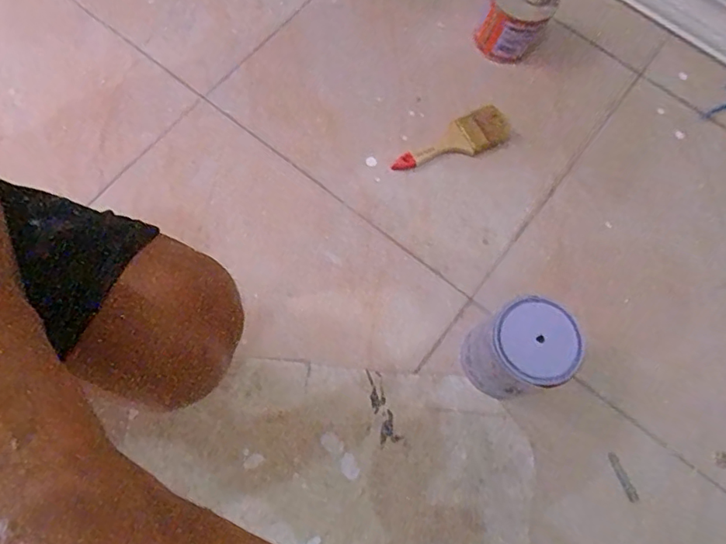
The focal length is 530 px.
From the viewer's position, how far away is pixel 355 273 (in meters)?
0.743

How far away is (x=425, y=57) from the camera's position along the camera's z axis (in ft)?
2.891

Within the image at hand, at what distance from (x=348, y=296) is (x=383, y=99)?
0.328m

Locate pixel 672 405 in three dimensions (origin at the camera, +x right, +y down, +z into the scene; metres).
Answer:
(0.401, 0.176, 0.725)

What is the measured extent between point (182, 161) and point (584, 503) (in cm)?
70.6

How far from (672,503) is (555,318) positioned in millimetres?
292

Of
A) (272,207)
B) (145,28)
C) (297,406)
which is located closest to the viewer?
(297,406)

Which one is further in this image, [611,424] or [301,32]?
[301,32]

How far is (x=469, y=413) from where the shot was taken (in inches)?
27.01

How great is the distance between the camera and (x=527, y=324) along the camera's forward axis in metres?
0.615

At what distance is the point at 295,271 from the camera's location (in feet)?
2.414

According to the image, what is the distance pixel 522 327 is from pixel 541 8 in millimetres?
519

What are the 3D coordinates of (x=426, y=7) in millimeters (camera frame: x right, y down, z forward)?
(103, -442, 909)

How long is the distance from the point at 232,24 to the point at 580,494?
2.825ft

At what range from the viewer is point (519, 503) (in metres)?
0.656

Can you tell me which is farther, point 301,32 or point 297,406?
point 301,32

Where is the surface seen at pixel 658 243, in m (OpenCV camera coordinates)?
(0.434, -0.042, 0.827)

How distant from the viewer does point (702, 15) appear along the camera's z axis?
0.883m

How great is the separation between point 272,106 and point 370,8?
240 millimetres

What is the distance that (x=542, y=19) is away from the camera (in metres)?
0.847

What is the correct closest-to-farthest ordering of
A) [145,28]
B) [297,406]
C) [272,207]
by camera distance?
[297,406], [272,207], [145,28]

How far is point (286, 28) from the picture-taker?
0.871 metres

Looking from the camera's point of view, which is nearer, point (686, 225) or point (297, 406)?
point (297, 406)
